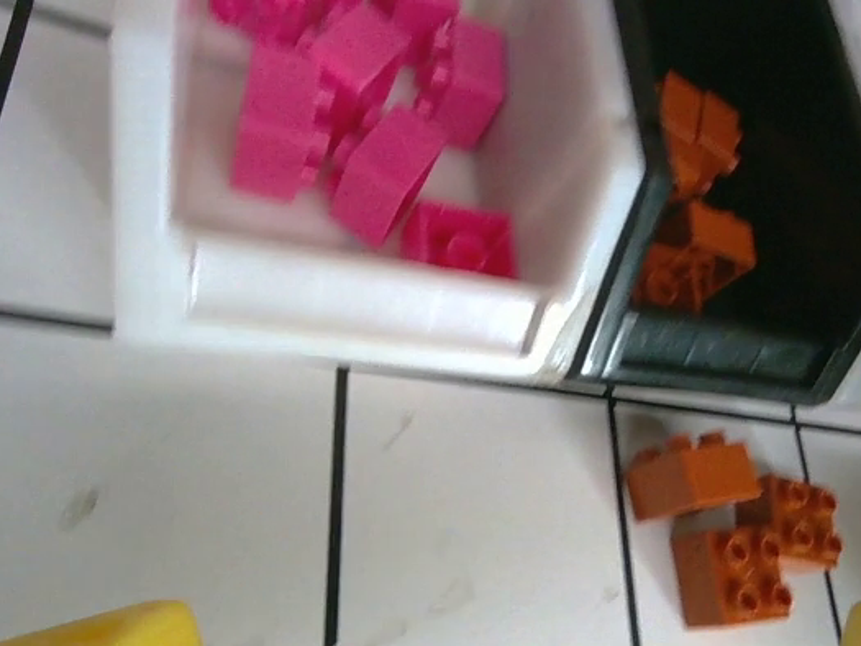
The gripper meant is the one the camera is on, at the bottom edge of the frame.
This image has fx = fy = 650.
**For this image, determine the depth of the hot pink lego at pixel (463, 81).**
0.224 m

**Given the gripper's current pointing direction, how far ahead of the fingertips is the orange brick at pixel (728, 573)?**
0.100 m

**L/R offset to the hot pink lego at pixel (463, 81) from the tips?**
0.018 m to the left

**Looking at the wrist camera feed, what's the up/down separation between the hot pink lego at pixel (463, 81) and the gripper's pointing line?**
0.071 m up

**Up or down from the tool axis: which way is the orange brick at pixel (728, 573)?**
Down

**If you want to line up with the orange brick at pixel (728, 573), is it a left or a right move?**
Right

